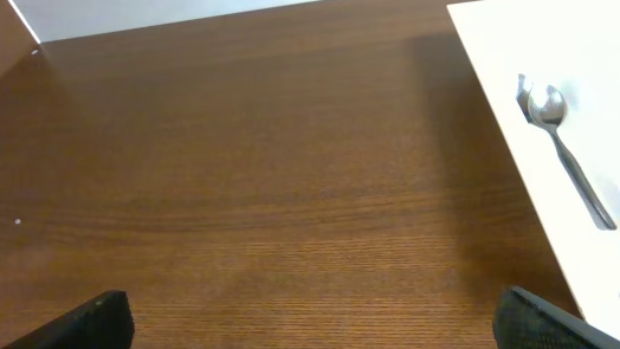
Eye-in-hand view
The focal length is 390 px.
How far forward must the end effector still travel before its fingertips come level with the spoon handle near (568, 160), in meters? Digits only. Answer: 0.186
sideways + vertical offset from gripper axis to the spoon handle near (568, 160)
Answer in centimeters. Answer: right by 18.7 / down by 4.2
